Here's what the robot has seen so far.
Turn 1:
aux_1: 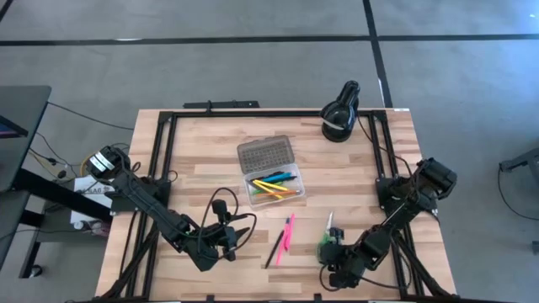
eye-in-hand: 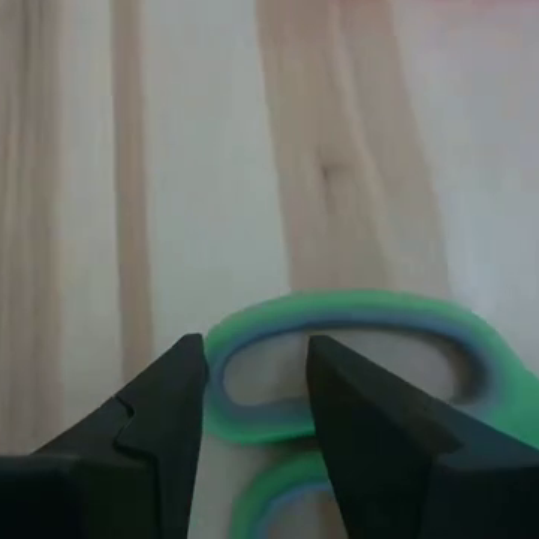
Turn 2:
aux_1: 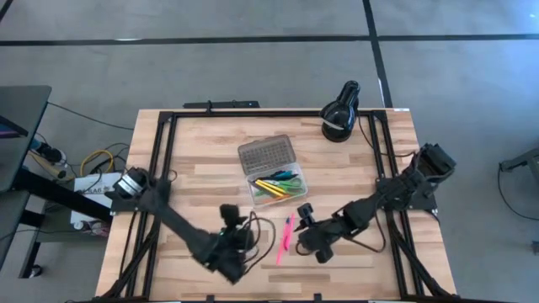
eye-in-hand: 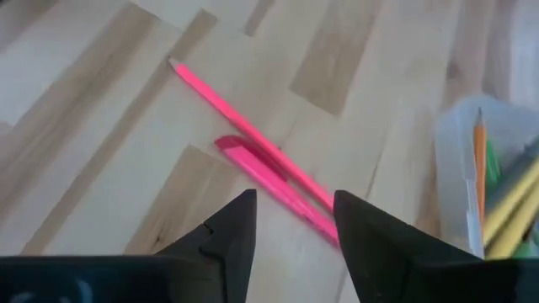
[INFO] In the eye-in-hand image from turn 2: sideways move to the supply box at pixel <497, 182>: 7 in to the right
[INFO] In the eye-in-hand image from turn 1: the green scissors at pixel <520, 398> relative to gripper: 2 in to the right, 0 in down, 0 in back
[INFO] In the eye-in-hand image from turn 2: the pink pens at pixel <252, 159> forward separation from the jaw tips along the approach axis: 3 in
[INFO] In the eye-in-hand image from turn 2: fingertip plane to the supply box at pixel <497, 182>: 4 in
